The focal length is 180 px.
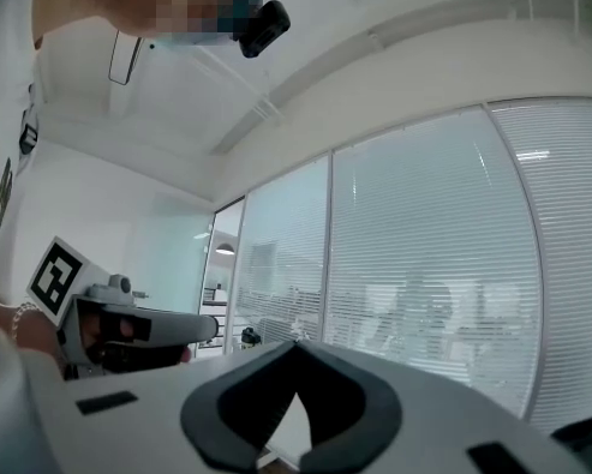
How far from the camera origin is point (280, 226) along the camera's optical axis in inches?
62.47

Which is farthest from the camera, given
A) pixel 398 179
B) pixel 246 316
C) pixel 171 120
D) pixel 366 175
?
pixel 171 120

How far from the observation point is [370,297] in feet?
3.01

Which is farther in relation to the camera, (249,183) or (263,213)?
(249,183)

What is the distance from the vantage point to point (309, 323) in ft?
3.71

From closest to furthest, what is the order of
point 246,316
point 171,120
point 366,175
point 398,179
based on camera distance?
point 398,179 → point 366,175 → point 246,316 → point 171,120

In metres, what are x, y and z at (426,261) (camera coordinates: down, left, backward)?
(0.111, -0.650, -0.771)

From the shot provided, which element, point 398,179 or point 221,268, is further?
point 221,268

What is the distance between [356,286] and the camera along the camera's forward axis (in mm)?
993

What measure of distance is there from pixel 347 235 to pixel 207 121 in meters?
2.62

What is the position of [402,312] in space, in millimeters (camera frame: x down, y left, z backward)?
(375, -536, -776)

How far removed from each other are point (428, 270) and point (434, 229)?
0.701ft

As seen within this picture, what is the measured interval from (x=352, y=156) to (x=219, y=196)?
7.172 feet

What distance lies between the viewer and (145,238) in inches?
81.99

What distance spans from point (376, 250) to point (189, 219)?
2.59 m

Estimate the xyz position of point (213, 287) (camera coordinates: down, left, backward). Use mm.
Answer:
(747, 1265, -2577)

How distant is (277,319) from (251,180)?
5.292ft

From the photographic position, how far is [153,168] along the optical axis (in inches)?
88.52

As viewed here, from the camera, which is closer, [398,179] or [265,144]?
[398,179]

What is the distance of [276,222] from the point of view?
1.64 meters

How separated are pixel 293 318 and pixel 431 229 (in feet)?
3.45

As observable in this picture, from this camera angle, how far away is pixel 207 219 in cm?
269.8

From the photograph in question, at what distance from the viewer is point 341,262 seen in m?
1.10
